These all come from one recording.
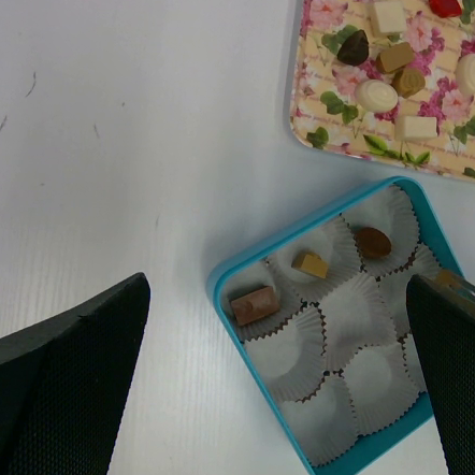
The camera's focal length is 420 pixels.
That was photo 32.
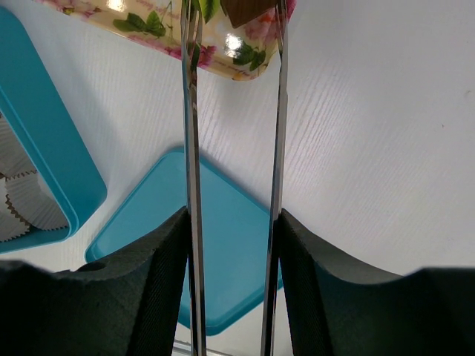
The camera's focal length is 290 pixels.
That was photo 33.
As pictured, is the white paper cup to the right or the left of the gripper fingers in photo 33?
left
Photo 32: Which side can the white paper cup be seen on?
right
